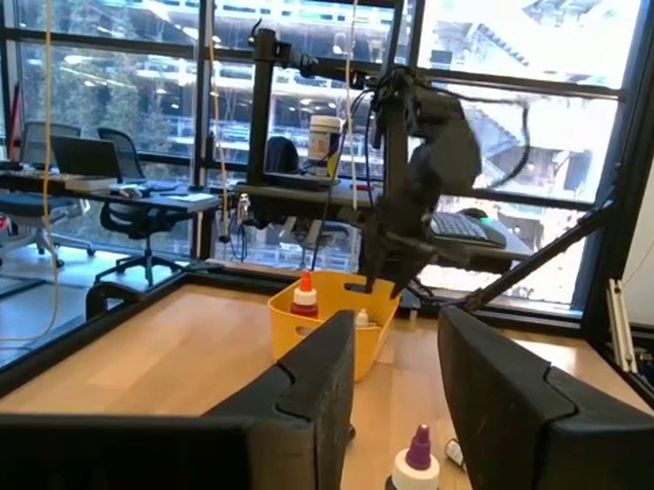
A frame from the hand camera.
Q: Judge whether the orange bottle located at 304,296 lies more than 0.7 m away from the camera. Answer in JSON.
A: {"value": false}
Q: Measure how much further back pixel 560,309 is relative to pixel 466,351. [meters] Answer in JSON.
A: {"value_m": 0.70}
Q: Depth estimate for pixel 164,21, please. [meters] Answer in JSON.
A: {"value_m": 3.14}
Q: How far is the orange bottle located at 304,296 to pixel 333,22 in meters? Answer in JSON.
A: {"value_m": 2.91}
